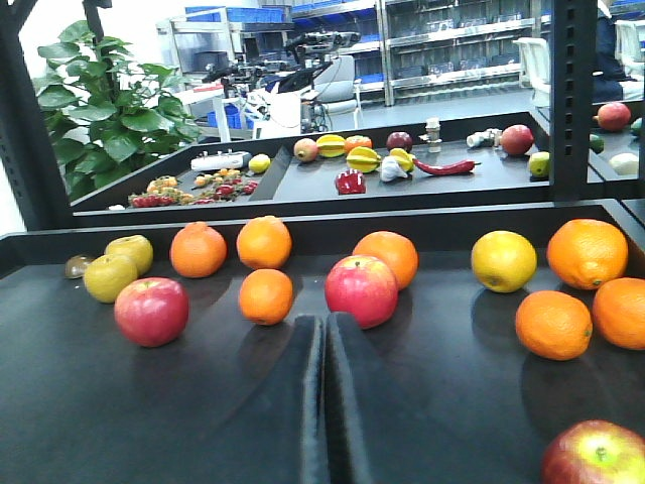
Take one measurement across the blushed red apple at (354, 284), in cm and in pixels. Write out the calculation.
Physical span: about 9.0 cm
Endpoints: (331, 271), (395, 307)
Span in pixels = sqrt((395 - 331)^2 + (307 - 271)^2) = 73 px
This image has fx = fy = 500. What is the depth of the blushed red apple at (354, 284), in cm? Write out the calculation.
Depth = focal length * physical span / span in pixels = 500 * 9.0 / 73 = 61.6 cm
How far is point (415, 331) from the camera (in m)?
0.601
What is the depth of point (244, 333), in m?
0.623
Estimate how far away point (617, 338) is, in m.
0.491
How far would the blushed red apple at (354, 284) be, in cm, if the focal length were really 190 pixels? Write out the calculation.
Depth = focal length * physical span / span in pixels = 190 * 9.0 / 73 = 23.4 cm
